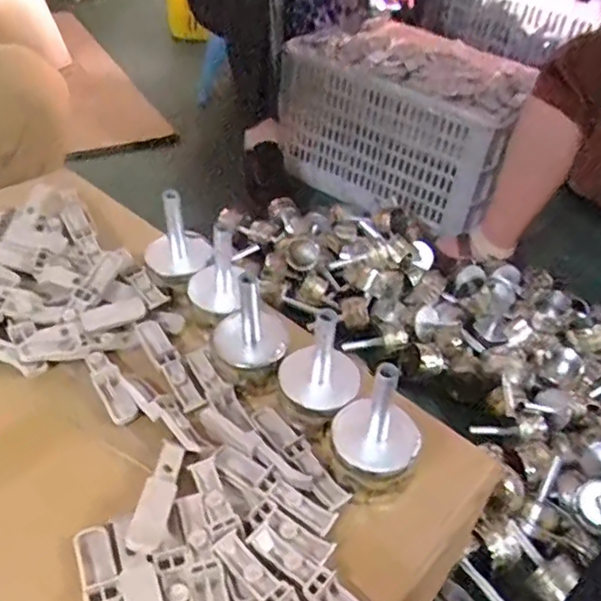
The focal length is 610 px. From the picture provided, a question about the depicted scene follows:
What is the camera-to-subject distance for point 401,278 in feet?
3.670

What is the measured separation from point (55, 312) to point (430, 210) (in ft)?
3.173

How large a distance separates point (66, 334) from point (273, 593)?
27.9cm

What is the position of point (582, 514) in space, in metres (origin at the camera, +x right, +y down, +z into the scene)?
(0.351, 0.266, 0.763)

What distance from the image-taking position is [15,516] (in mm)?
412

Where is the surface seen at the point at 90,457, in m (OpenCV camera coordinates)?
(-0.154, 0.115, 0.451)

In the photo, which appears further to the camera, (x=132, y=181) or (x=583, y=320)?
(x=132, y=181)

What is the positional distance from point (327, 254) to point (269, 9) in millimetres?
556

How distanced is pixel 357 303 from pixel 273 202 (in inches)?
15.16

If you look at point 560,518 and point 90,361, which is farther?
point 560,518

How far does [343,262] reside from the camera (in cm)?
117.2

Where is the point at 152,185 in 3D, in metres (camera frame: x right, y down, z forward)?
(-0.327, -0.254, 1.355)

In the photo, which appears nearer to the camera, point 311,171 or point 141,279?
point 141,279

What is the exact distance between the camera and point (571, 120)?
0.928m

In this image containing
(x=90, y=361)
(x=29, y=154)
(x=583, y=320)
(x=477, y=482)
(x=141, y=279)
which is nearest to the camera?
(x=477, y=482)

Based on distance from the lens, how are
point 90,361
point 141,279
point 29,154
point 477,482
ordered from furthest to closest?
point 29,154 > point 141,279 > point 90,361 > point 477,482

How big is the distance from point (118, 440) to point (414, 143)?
3.279ft

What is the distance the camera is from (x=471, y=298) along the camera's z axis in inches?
42.69

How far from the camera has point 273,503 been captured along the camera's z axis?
420 millimetres

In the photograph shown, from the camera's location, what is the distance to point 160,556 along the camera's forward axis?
1.255ft

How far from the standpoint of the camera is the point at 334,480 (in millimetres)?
438

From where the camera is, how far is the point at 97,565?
379mm

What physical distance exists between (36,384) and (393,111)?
3.241 feet
